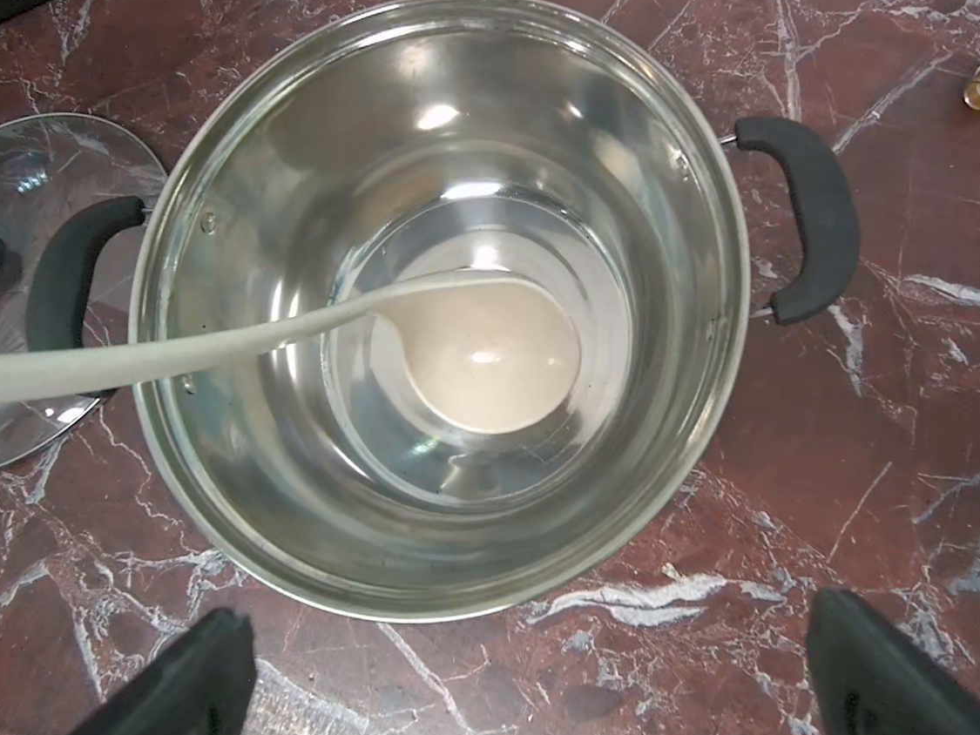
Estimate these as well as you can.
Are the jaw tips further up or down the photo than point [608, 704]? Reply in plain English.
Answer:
In the photo, the jaw tips appear further up.
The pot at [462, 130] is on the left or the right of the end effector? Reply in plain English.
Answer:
Left, that's it.
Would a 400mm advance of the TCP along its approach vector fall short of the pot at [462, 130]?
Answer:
nope
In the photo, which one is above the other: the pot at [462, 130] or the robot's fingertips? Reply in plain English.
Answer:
The pot at [462, 130] appears above the robot's fingertips in the photo.
